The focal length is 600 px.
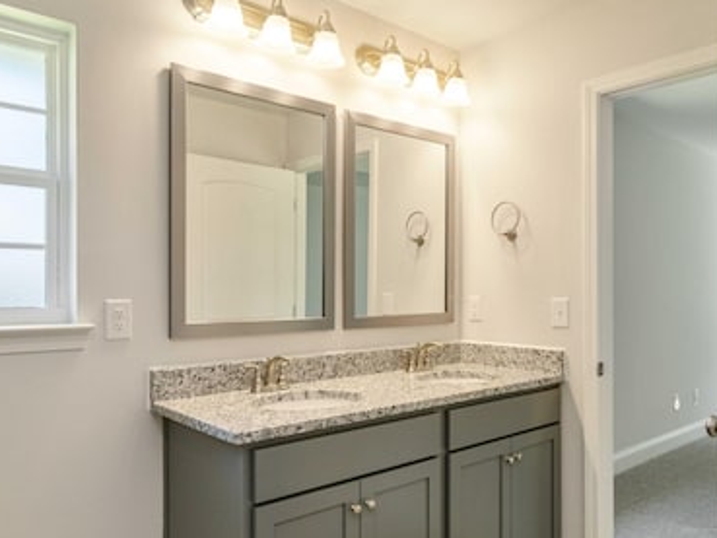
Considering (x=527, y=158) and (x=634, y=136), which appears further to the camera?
(x=634, y=136)

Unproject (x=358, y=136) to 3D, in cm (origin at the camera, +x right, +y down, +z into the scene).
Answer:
(0, -55, 255)

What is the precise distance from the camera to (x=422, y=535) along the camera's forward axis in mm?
1949

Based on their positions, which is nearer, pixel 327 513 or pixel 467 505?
pixel 327 513

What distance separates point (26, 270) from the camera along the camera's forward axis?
1.81m

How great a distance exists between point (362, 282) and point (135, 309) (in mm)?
972

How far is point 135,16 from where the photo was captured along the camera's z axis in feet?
6.41

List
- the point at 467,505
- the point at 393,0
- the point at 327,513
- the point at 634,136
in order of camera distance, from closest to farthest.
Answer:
the point at 327,513, the point at 467,505, the point at 393,0, the point at 634,136

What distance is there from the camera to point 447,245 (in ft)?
9.52

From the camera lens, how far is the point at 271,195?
7.50 ft

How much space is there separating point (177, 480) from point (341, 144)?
1418 millimetres

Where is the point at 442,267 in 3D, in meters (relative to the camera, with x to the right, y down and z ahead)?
(0.40, 0.00, 2.88)

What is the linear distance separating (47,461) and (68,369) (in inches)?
10.5

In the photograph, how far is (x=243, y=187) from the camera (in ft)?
7.23

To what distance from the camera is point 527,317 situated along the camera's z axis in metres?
2.66

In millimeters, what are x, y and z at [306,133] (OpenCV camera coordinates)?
(-201, -524, 2377)

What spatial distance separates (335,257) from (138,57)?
3.25 ft

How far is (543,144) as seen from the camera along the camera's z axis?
2.63 meters

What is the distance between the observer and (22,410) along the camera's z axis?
1682 mm

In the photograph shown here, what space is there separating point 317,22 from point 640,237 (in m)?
2.89

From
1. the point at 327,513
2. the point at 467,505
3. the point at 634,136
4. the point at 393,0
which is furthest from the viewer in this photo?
the point at 634,136

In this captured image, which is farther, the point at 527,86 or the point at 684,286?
the point at 684,286

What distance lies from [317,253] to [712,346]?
425 centimetres
